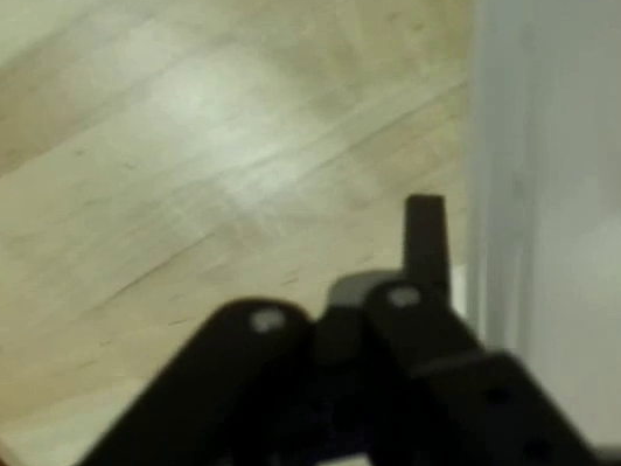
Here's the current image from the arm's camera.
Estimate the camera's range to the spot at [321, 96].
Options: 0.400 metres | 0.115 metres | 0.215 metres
0.215 metres
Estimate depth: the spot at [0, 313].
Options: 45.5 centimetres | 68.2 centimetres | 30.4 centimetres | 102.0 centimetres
30.4 centimetres
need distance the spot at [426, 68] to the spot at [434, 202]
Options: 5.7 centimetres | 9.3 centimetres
5.7 centimetres
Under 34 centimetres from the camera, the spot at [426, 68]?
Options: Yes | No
Yes
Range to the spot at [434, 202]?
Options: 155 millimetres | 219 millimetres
155 millimetres
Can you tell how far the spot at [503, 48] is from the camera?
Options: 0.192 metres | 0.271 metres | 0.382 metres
0.192 metres
